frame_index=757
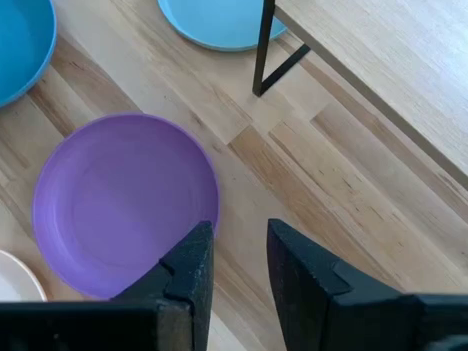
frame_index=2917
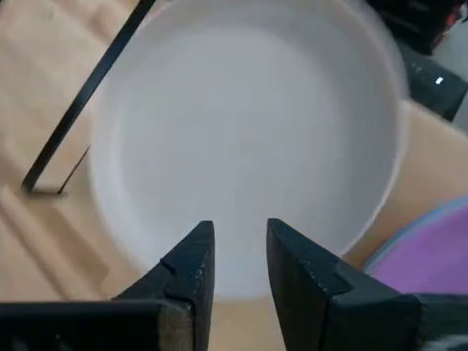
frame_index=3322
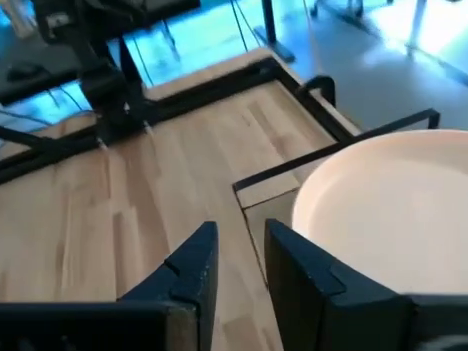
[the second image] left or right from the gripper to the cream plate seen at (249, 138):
right
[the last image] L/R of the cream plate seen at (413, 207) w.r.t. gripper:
right
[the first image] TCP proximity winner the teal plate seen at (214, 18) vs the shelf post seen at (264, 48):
the shelf post
